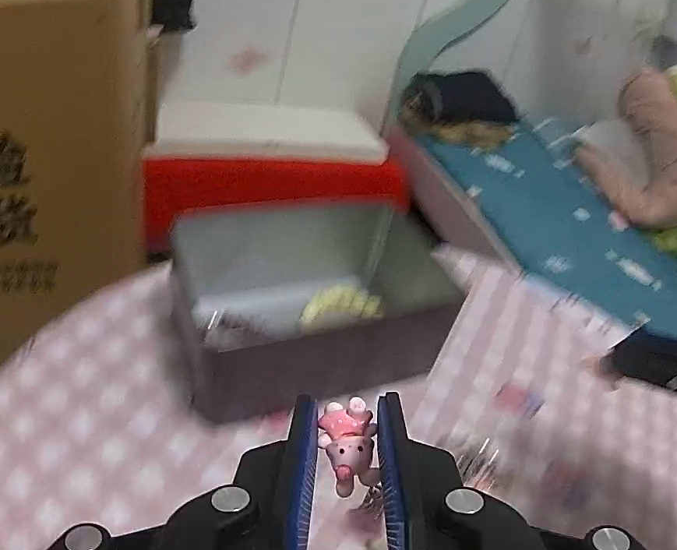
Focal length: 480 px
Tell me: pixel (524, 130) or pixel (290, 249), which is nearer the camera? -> pixel (290, 249)
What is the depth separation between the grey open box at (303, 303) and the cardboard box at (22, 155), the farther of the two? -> approximately 35.0 centimetres
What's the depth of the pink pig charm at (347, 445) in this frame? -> approximately 12.3 centimetres
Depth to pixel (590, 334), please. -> approximately 36.0 centimetres
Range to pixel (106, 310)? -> approximately 28.2 centimetres
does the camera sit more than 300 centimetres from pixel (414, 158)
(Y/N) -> N
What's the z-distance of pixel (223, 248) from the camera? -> approximately 28.0 centimetres
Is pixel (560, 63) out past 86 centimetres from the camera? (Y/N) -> Y
